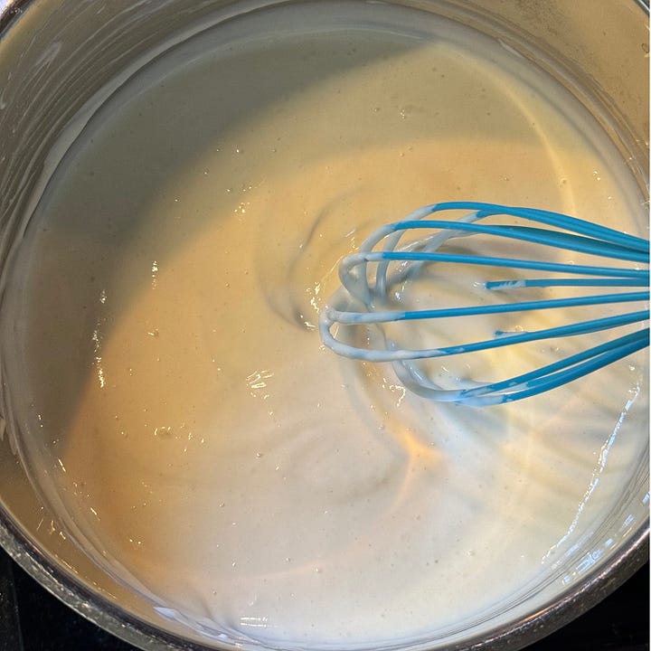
1. I need the width of the whisk at pixel column 444, row 256. (in cm)
6.4 cm
2. Along the viewing direction, how far away is the whisk at pixel column 444, row 256 (cm)?
34.0 cm
